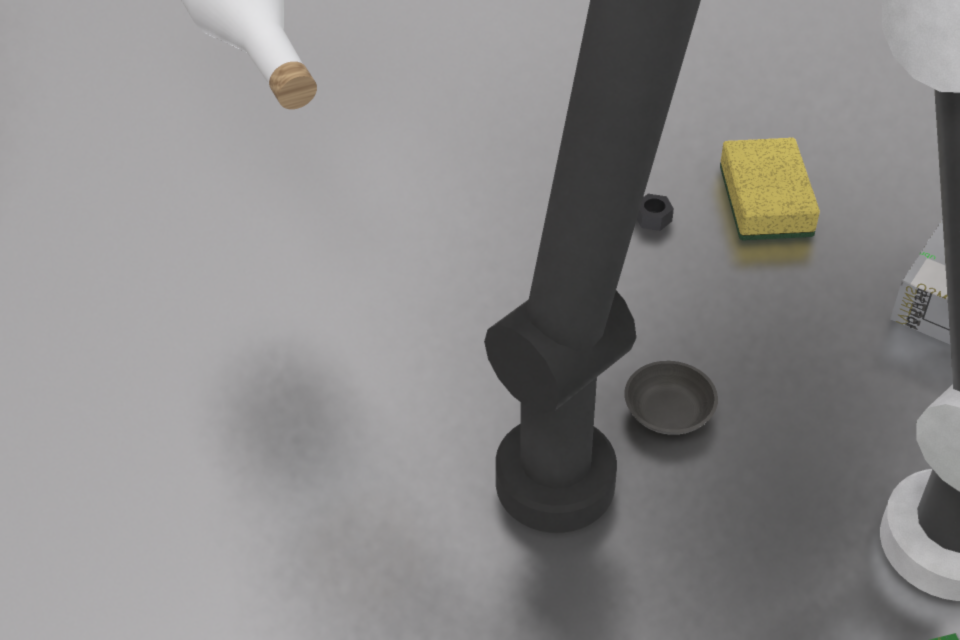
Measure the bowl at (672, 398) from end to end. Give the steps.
Actual span ≈ 7.7 cm
Edges: (625, 398), (717, 398)
Apparent span = 717 - 625 = 92 px
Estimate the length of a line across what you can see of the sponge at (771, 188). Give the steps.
Actual span ≈ 8.0 cm
Edges: (726, 191), (811, 186)
Apparent span = √((811 - 726)² + (191 - 186)²) = 85 px
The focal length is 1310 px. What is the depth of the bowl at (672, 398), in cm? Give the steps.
Depth = focal length × actual span / apparent span = 1310 × 7.7 / 92 = 109.6 cm
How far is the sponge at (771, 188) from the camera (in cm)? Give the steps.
Depth = focal length × actual span / apparent span = 1310 × 8.0 / 85 = 123.3 cm
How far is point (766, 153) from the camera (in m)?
1.287
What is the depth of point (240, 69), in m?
1.455
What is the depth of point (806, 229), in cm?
124.4
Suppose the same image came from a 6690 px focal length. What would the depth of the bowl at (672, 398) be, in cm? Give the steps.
Depth = focal length × actual span / apparent span = 6690 × 7.7 / 92 = 559.9 cm
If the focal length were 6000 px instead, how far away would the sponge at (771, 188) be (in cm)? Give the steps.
Depth = focal length × actual span / apparent span = 6000 × 8.0 / 85 = 564.7 cm
